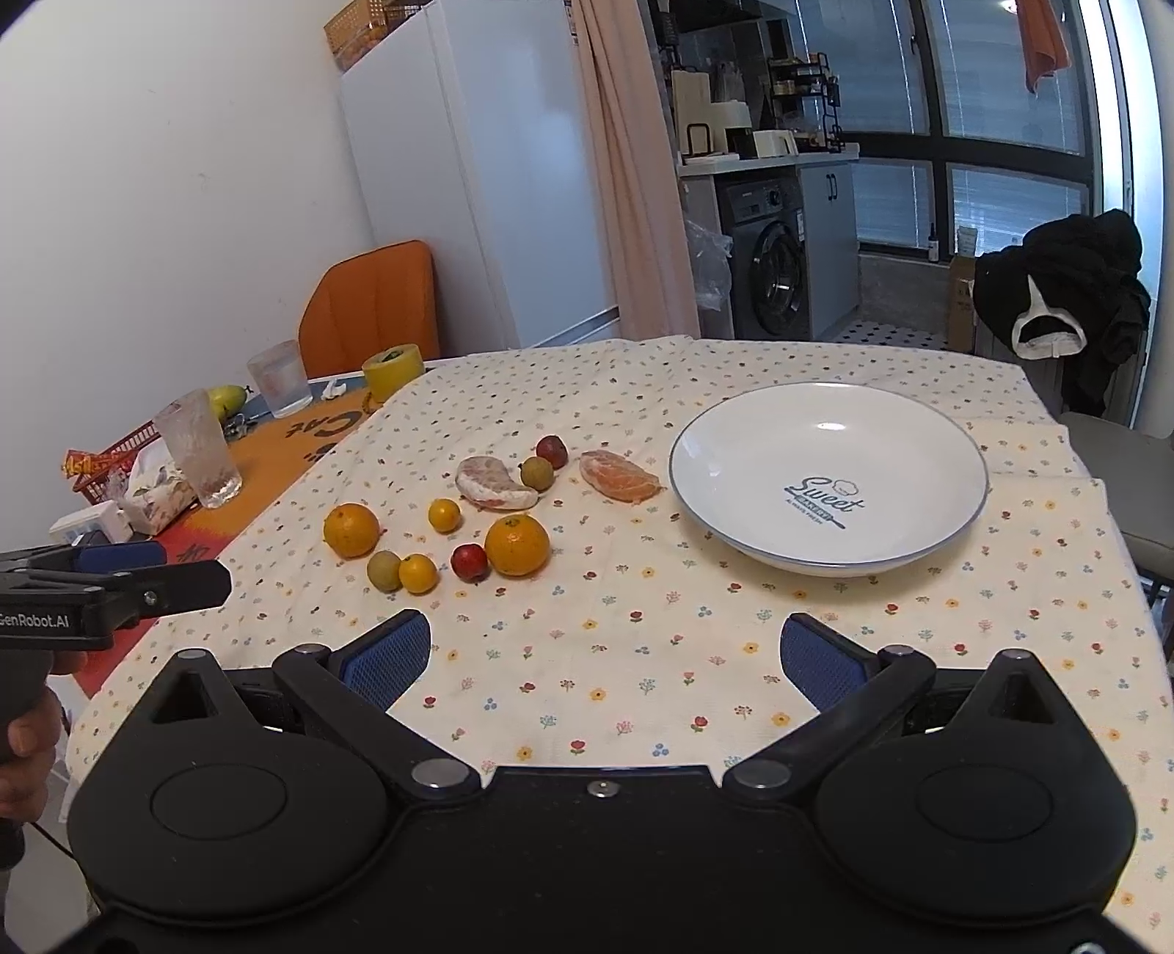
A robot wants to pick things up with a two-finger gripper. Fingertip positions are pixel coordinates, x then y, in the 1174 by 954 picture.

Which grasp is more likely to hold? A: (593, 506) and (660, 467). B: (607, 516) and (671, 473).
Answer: A

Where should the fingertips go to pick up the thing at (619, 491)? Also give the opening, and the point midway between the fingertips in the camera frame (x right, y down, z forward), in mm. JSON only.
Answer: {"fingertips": [[583, 502], [646, 460]], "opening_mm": 64, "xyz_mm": [9, -4, 401]}

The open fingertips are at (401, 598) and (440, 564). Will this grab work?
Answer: Yes

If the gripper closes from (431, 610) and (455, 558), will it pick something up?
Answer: No

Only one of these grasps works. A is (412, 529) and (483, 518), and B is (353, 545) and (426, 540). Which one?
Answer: A

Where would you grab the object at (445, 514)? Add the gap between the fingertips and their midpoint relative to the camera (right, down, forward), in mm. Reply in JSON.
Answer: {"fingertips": [[410, 523], [487, 520]], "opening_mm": 67, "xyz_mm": [-117, 27, 397]}

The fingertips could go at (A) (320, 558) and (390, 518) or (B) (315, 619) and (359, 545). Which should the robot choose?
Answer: A

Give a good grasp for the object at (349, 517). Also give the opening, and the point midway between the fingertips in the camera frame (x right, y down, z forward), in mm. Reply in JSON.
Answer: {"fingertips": [[321, 560], [392, 521]], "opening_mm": 65, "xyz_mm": [-190, 43, 390]}

